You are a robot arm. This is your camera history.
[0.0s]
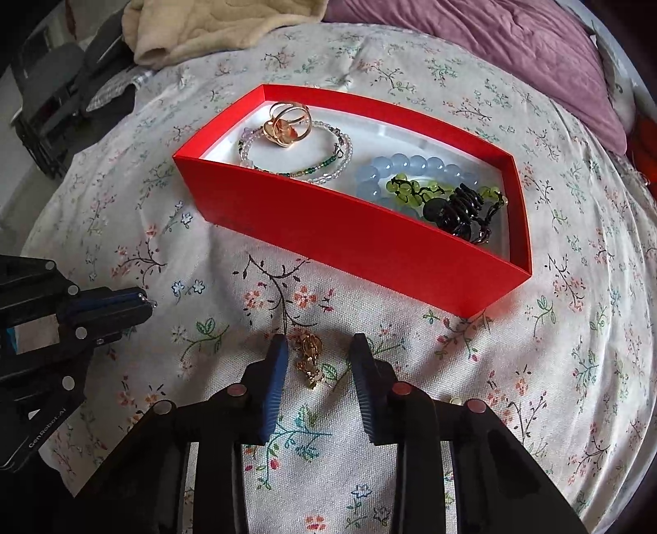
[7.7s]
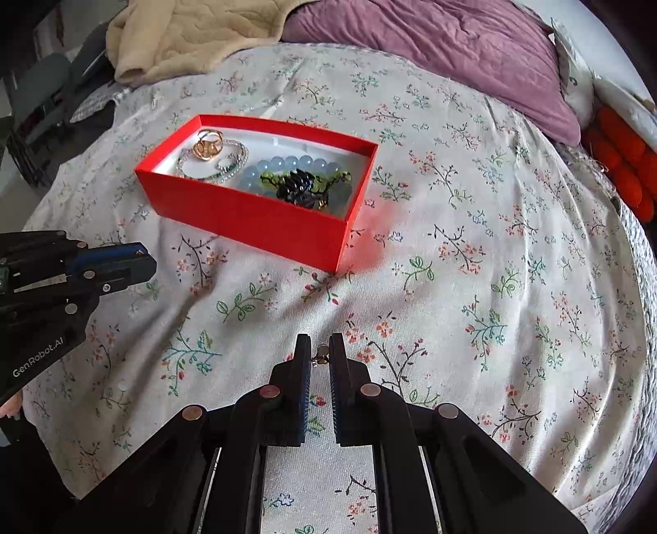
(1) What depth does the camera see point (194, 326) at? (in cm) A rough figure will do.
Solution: Approximately 16cm
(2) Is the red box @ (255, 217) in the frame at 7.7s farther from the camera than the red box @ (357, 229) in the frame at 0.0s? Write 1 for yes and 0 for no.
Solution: 1
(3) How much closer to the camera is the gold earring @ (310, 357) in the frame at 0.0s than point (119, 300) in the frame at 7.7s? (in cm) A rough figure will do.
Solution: 4cm
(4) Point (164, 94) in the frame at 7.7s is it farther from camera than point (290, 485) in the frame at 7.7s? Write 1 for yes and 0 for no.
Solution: 1
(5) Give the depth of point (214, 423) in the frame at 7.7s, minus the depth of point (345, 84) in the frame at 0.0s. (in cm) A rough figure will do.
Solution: -16cm
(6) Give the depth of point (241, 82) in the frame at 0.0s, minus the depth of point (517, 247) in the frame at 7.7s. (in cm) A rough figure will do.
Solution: 5cm
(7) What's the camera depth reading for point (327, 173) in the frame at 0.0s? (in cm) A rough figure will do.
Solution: Approximately 12cm
